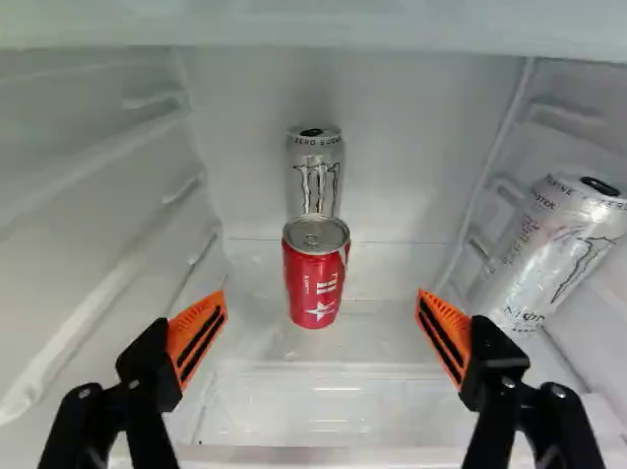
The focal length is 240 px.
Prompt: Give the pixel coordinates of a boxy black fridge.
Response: I don't see the boxy black fridge anywhere in the frame.

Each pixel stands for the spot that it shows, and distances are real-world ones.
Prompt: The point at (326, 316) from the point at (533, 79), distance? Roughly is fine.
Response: Somewhere around 32 centimetres.

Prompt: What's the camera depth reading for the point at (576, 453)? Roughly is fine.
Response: Approximately 7 centimetres.

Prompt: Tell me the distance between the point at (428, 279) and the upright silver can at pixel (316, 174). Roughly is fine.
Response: approx 29 centimetres

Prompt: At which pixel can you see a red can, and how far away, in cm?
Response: (316, 276), 19 centimetres

